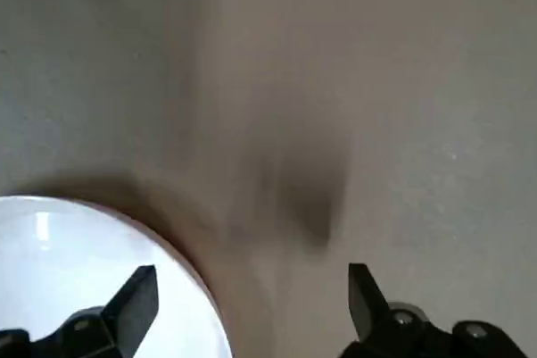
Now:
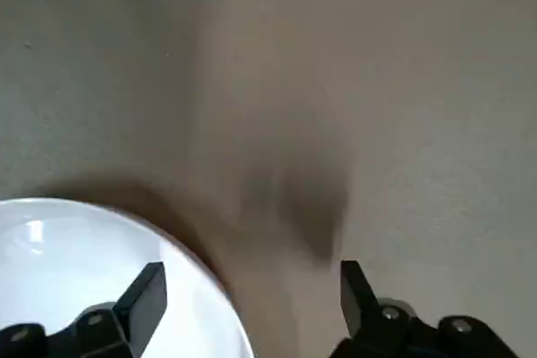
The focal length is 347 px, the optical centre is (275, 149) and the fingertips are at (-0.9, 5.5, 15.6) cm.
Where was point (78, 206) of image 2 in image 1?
[67, 204]
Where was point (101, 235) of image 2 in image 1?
[90, 232]
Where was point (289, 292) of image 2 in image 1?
[278, 288]
